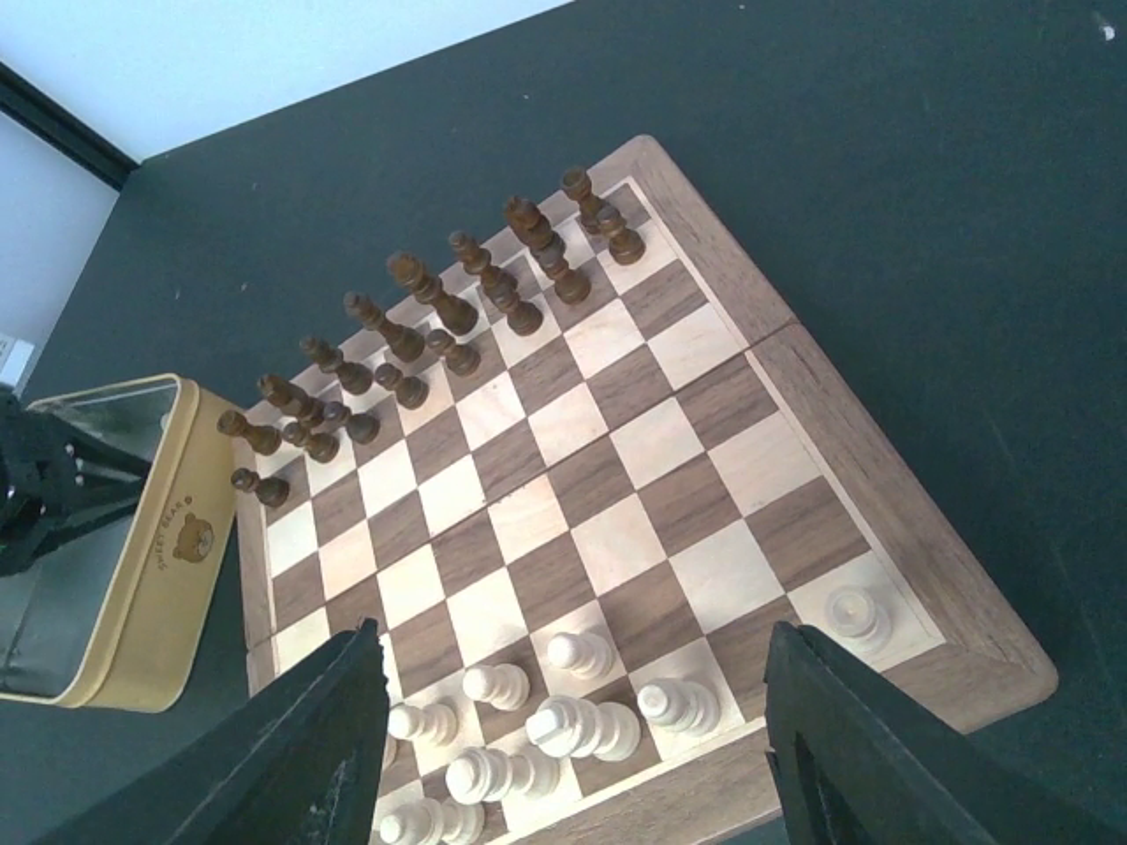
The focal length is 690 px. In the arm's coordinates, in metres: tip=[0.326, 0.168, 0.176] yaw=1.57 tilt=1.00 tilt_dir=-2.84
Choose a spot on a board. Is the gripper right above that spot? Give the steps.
Board: pixel (655, 474)
Where the gripper would land: (791, 733)
Error right in the picture ≈ -0.033 m
Error up in the picture ≈ 0.091 m
Picture right, in the arm's axes = (cos(yaw), sin(yaw)) = (cos(1.57), sin(1.57)) = (0.001, 1.000)
Picture up, in the arm's axes = (-sin(yaw), cos(yaw)) = (-1.000, 0.001)
Move = error right × picture right + error up × picture up = -0.033 × (0.001, 1.000) + 0.091 × (-1.000, 0.001) = (-0.091, -0.033) m
Goal = tip + move = (0.326, 0.168) + (-0.091, -0.033) = (0.235, 0.135) m
Distance to move = √((-0.091)² + (-0.033)²) = 0.097 m
Lined up (within 0.02 m)? 0.097 ≥ 0.02, so no
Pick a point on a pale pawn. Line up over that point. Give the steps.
Pale pawn: pixel (490, 685)
Where the gripper would land: (791, 733)
Error right in the picture ≈ -0.090 m
Error up in the picture ≈ 0.015 m
Picture right, in the arm's axes = (cos(yaw), sin(yaw)) = (cos(1.57), sin(1.57)) = (0.001, 1.000)
Picture up, in the arm's axes = (-sin(yaw), cos(yaw)) = (-1.000, 0.001)
Move = error right × picture right + error up × picture up = -0.090 × (0.001, 1.000) + 0.015 × (-1.000, 0.001) = (-0.015, -0.090) m
Goal = tip + move = (0.326, 0.168) + (-0.015, -0.090) = (0.311, 0.078) m
Distance to move = √((-0.015)² + (-0.090)²) = 0.091 m
Lined up to begin with (within 0.02 m)? 0.091 ≥ 0.02, so no
